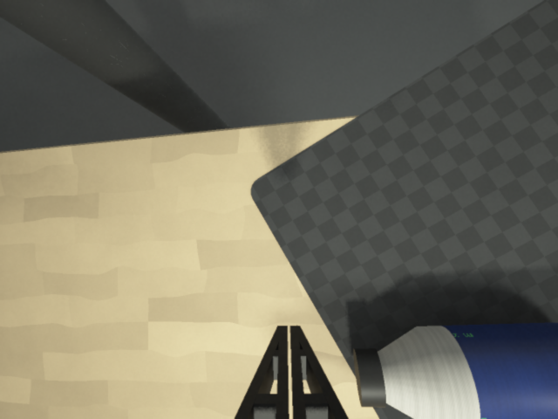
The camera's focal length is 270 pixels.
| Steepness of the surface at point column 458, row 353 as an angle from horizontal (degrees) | 53 |
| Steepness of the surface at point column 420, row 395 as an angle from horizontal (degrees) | 28 |
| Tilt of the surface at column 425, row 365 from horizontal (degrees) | 49 |
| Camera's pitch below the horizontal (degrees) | 82 |
